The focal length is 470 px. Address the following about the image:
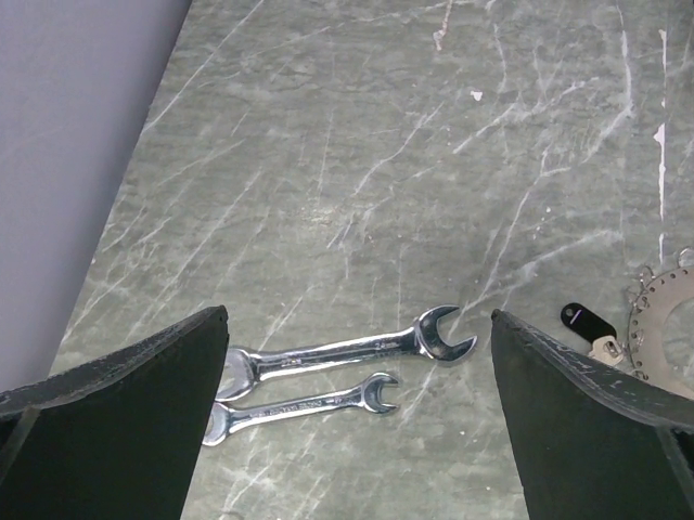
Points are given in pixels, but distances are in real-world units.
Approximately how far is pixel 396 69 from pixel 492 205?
0.571ft

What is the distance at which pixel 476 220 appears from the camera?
417mm

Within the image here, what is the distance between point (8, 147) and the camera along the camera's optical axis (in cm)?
37.1

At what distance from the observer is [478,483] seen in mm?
354

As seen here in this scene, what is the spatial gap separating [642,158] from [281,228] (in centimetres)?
34.3

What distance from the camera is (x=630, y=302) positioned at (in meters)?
0.381

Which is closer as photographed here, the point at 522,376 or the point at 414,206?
the point at 522,376

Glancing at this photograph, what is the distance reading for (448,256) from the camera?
410 millimetres

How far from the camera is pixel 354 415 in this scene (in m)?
0.379

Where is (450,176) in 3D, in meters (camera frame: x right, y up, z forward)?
(0.097, 0.078, 0.433)

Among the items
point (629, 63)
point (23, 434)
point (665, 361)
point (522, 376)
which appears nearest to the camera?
point (23, 434)

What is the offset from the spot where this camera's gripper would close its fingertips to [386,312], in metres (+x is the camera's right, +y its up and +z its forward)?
(0.031, -0.027, 0.252)

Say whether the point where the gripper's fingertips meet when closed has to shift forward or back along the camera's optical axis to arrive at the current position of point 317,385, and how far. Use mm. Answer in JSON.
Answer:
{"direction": "forward", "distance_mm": 240}

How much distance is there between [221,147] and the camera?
1.530ft

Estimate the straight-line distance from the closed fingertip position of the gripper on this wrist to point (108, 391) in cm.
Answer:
7.9

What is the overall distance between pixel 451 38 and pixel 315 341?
0.337 meters

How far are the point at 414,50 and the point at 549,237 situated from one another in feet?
0.776

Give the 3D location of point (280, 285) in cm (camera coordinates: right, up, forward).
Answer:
(-5.8, -2.3, 41.9)

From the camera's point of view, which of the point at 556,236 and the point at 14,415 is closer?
the point at 14,415

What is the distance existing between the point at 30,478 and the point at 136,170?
447mm

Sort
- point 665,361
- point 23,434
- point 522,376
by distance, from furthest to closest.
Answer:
1. point 665,361
2. point 522,376
3. point 23,434

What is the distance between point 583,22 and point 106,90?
19.07 inches

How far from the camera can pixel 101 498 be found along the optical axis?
84mm

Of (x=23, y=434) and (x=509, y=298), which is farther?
(x=509, y=298)

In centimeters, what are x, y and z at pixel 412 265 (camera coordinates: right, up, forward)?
(5.8, -0.5, 41.1)

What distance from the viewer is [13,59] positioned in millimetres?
363

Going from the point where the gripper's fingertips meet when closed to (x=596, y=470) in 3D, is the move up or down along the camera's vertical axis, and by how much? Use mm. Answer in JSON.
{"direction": "down", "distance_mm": 17}
